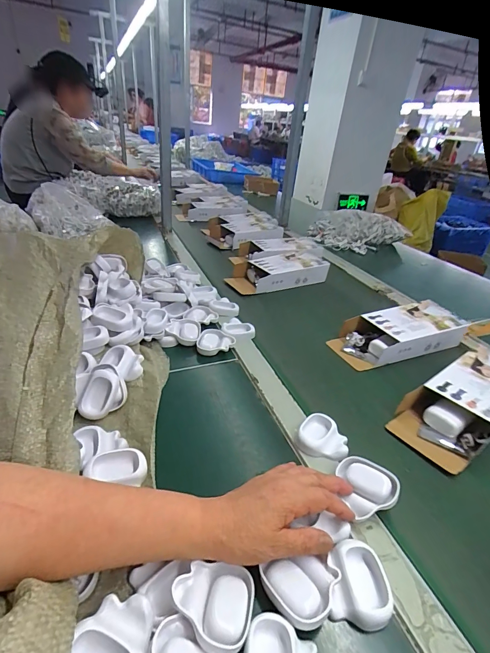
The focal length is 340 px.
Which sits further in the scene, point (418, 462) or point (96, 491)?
point (418, 462)

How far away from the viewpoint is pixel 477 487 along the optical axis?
15.16 inches

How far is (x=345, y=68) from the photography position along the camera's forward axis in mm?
2124

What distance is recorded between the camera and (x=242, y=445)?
1.369 ft

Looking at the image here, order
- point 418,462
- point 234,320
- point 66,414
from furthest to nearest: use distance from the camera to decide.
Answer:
point 234,320, point 418,462, point 66,414

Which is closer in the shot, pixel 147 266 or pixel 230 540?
pixel 230 540

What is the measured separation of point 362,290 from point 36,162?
1.39 meters

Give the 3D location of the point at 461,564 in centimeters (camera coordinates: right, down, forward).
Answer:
(20.2, 22.2, 31.7)

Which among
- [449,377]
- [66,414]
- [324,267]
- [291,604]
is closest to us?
[291,604]

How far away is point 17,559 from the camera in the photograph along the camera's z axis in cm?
23.8

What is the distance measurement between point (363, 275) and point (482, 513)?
0.63m

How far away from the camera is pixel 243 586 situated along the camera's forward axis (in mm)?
277

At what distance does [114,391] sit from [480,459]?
0.46 m

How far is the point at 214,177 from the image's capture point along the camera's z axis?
197.9 centimetres

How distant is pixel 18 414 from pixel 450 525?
1.495 ft

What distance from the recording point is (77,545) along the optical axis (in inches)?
9.93

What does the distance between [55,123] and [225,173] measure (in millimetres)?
915

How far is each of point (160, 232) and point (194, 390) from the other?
2.325 feet

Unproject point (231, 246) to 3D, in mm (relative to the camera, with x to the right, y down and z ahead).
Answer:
(-39, -236, 1005)

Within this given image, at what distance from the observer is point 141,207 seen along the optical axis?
116.9 cm

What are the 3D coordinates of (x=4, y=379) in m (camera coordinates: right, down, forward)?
(-0.263, 0.058, 0.372)

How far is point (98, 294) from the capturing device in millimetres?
562

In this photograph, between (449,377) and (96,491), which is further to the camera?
(449,377)
